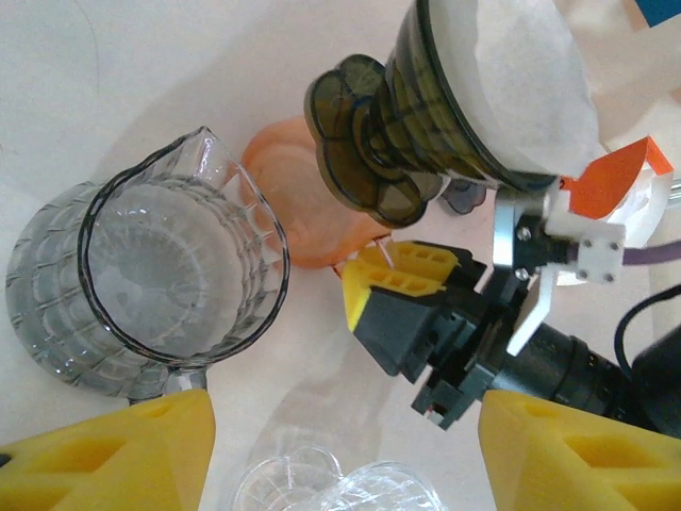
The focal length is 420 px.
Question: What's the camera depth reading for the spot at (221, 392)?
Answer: 242 mm

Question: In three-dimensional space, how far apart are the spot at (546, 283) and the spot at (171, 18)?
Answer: 269 mm

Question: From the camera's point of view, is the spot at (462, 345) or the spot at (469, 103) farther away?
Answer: The spot at (462, 345)

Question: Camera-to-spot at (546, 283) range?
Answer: 185 mm

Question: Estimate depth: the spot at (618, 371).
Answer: 210 mm

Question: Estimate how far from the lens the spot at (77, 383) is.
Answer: 186 mm

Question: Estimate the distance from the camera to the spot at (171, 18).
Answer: 263 mm

